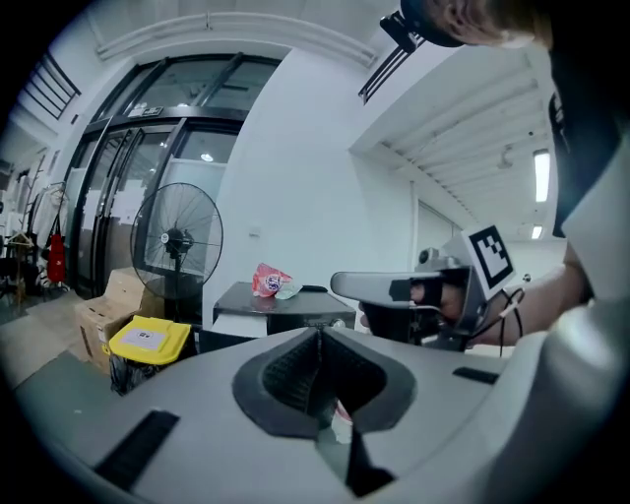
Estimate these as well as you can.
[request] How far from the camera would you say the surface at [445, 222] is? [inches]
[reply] 101.6 in.
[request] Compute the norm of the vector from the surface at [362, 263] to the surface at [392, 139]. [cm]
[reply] 163.6 cm.
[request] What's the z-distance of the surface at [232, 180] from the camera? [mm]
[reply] 1147 mm.
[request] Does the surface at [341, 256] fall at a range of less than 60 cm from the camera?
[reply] No.
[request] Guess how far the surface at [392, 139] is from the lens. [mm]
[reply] 1500 mm.
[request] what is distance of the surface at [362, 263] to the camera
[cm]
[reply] 159.6 cm.
